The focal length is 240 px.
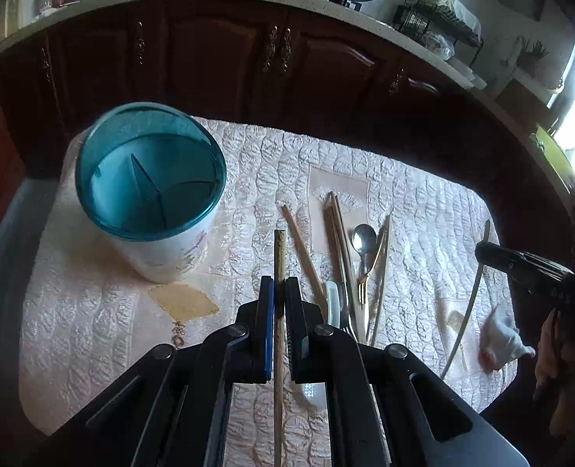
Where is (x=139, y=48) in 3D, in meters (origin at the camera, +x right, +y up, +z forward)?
(-0.431, 0.548, 0.441)

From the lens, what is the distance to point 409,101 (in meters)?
0.73

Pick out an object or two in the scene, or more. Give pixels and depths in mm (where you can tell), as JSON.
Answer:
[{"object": "floral utensil holder", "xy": [152, 192], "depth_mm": 187}, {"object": "metal spoon", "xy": [364, 238], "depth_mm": 318}, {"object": "pink quilted cloth", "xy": [416, 207], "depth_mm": 383}, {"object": "white ceramic spoon", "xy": [333, 301], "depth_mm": 257}, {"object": "wooden chopstick", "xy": [279, 258]}, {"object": "gold fork", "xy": [362, 297], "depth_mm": 274}]

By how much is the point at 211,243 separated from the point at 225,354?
21.3 cm

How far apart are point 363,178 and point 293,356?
0.33 metres

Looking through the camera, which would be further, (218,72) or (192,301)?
(218,72)

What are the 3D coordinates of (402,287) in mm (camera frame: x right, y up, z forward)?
(161, -75, 303)

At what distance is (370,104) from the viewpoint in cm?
74.0

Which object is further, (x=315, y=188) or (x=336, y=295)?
(x=315, y=188)

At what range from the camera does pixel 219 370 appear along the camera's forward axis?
6.0 cm

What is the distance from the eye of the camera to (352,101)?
72.9 cm

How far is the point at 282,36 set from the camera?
515mm

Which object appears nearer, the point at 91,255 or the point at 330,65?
the point at 91,255

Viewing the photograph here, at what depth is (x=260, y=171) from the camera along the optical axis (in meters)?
0.32

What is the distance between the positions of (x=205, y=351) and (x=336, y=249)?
255 millimetres

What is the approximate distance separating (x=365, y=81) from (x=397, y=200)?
546 mm

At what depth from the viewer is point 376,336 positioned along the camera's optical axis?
0.825 ft

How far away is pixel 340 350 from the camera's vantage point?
0.232 ft
